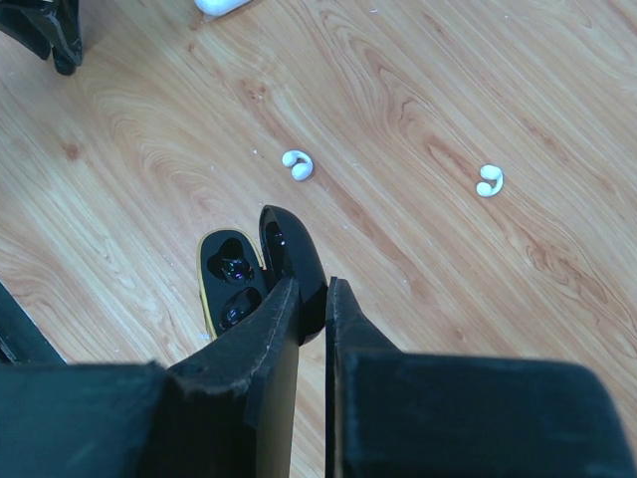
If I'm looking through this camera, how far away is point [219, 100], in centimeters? 38.6 centimeters.
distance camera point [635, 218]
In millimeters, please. 374 millimeters.
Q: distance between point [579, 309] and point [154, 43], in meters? 0.449 meters.
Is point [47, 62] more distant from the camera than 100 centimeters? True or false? False.
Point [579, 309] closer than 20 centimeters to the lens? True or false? False.
